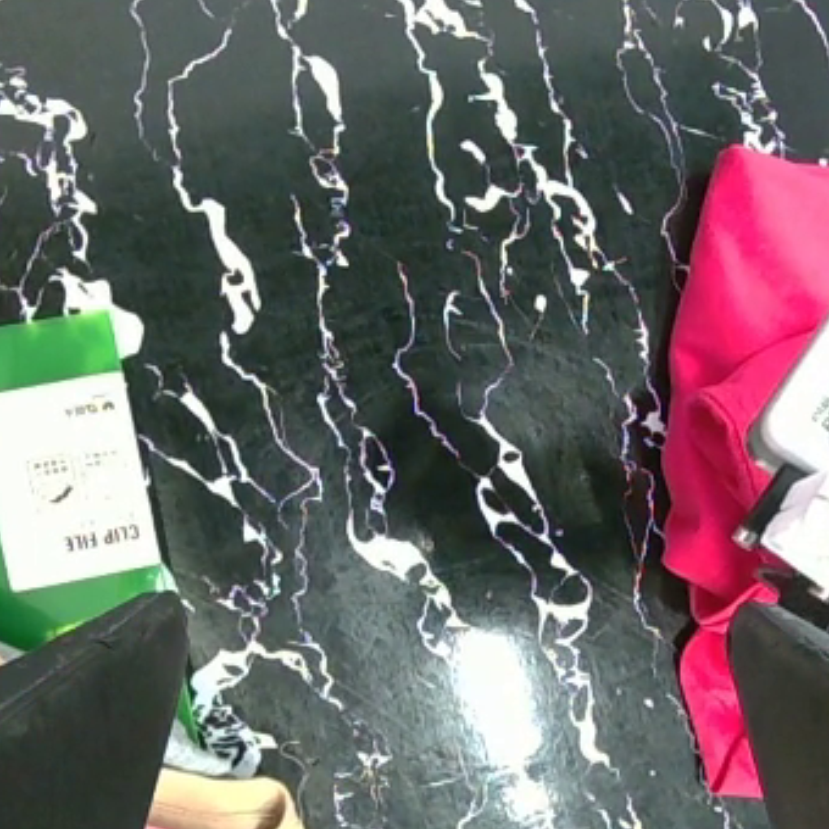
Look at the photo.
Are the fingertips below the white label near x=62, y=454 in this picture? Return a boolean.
true
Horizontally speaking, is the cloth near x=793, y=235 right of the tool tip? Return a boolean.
true
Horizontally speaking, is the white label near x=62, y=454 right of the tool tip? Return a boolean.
false
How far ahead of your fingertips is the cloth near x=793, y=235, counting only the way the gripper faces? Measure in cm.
26.0 centimetres
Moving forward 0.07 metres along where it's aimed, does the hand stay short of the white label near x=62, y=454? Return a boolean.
true
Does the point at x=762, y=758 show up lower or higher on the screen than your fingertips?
lower
